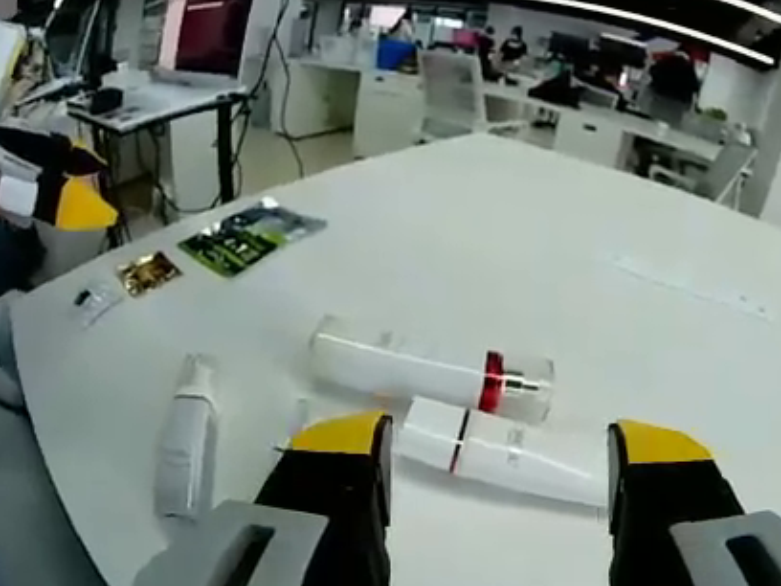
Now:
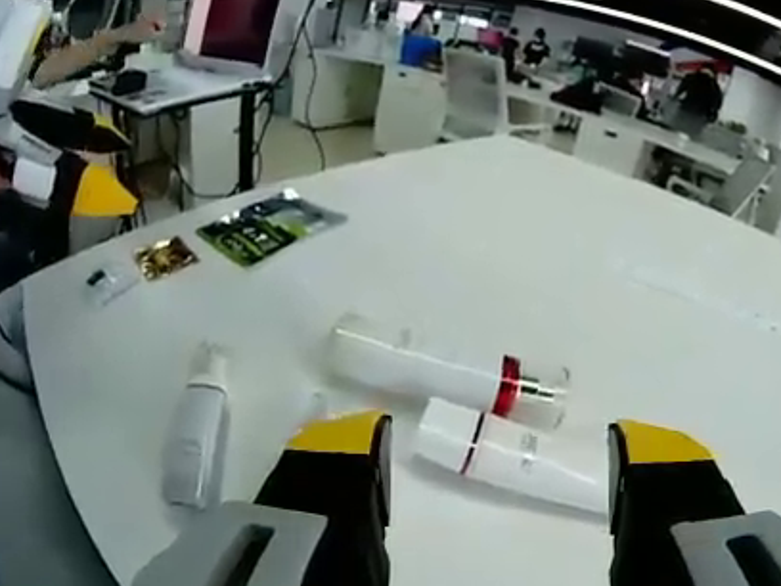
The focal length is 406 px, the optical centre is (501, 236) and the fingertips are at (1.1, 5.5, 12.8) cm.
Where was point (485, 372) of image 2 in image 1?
[468, 368]
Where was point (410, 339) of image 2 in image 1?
[391, 340]
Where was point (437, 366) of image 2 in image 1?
[420, 365]
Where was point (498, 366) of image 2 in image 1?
[482, 362]
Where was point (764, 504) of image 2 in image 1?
[762, 505]
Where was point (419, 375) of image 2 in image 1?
[403, 375]
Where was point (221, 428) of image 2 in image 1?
[208, 438]
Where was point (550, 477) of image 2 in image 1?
[538, 471]
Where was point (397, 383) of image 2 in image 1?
[381, 385]
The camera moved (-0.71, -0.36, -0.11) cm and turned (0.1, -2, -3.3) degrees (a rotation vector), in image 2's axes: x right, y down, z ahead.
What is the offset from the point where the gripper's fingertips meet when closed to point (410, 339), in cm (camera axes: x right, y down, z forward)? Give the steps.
In image 1: (391, 340)
Lens distortion: too large to triangulate
Depth ≈ 26.1 cm
Right of the camera ≈ -6.1 cm
Down from the camera ≈ 7.0 cm
From the fingertips = (right, down, depth) − fingertips = (-6.1, 7.0, 26.1) − (1.1, 5.5, 12.8) = (-7.2, 1.5, 13.3) cm
Between the fingers? no
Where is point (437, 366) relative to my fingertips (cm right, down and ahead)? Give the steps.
In image 1: (420, 365)
Lens distortion: too large to triangulate
Depth ≈ 24.8 cm
Right of the camera ≈ -4.1 cm
Down from the camera ≈ 8.4 cm
From the fingertips = (right, down, depth) − fingertips = (-4.1, 8.4, 24.8) − (1.1, 5.5, 12.8) = (-5.2, 2.9, 12.0) cm
Between the fingers? no
